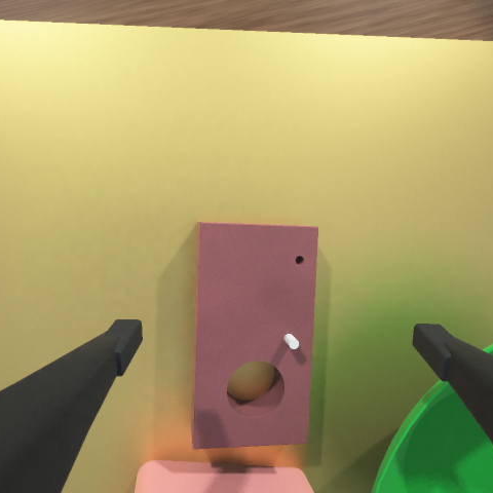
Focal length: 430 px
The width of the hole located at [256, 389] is 28mm.
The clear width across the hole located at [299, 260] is 4mm.
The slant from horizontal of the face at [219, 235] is 0 deg.
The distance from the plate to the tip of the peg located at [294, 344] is 9mm.
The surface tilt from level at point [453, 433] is 0 deg.
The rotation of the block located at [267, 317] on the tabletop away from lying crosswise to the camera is 88 deg.
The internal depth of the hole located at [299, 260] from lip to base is 8mm.
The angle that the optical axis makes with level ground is 79 deg.
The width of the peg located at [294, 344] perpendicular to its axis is 5mm.
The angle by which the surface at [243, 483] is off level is 90 deg.
